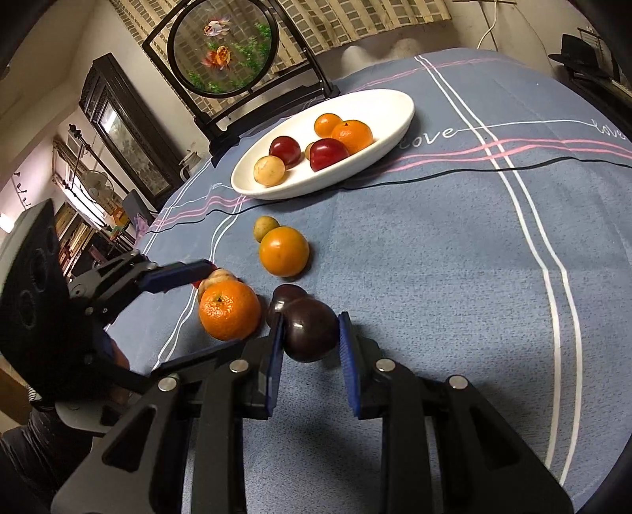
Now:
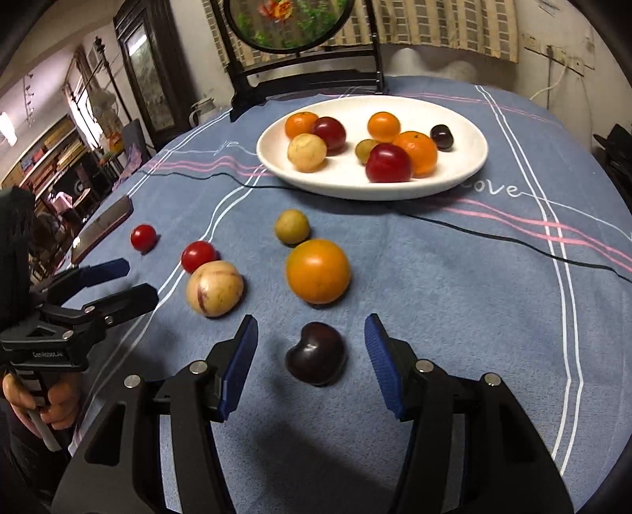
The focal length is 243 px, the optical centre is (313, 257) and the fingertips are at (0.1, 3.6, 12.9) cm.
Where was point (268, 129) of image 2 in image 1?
[238, 163]
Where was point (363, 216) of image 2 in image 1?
[318, 203]
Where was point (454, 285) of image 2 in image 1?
[395, 225]
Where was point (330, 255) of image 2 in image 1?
[285, 234]
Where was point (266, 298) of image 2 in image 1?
[257, 288]
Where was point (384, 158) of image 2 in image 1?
[320, 152]
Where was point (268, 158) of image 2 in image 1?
[240, 186]
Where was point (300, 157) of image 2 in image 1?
[263, 176]
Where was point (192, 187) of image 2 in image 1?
[193, 230]
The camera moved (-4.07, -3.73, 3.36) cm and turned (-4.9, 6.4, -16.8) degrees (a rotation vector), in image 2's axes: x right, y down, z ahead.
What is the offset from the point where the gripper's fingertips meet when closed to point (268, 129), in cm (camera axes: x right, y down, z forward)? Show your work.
Match in image 1: (238, 163)
Lens distortion: noticeable, but triangulation still works here
Corrected for the turn = (238, 163) rotated by (4.9, -6.4, 16.8) degrees = (240, 111)
Disparity in x = 240 - 268 = -28 px
Pixels from centre = 240 - 313 = -73 px
Depth = (focal length * move right - pixels from centre * move ahead) / disparity = (243 * (-4.07) - (-73) * 3.36) / (-28) = (-989.01 - (-245.28)) / (-28) = -743.73 / (-28) = 26.6 cm
Right of the camera: about -5.5 cm
Down from the camera: about -15.8 cm
From the fingertips = (right, down, depth) - fingertips = (-5.5, -15.8, 26.6) - (0.1, 3.6, 12.9) = (-5.6, -19.4, 13.7) cm
Is that point where the fingertips would close? no
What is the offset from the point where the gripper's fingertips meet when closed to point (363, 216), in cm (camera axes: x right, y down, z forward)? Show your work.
Match in image 1: (318, 203)
Lens distortion: small
Corrected for the turn = (318, 203) rotated by (4.9, -6.4, 16.8) degrees = (310, 181)
Disparity in x = 310 - 363 = -53 px
Pixels from centre = 310 - 313 = -3 px
Depth = (focal length * move right - pixels from centre * move ahead) / disparity = (243 * (-4.07) - (-3) * 3.36) / (-53) = (-989.01 - (-10.08)) / (-53) = -978.93 / (-53) = 18.5 cm
Right of the camera = (x - centre x) * depth / focal length = (363 - 313) * 18.5 / 243 = 3.8 cm
Down from the camera = (y - centre y) * depth / focal length = (216 - 257) * 18.5 / 243 = -3.1 cm
From the fingertips = (right, down, depth) - fingertips = (3.8, -3.1, 18.5) - (0.1, 3.6, 12.9) = (3.7, -6.7, 5.6) cm
Is that point where the fingertips would close? no
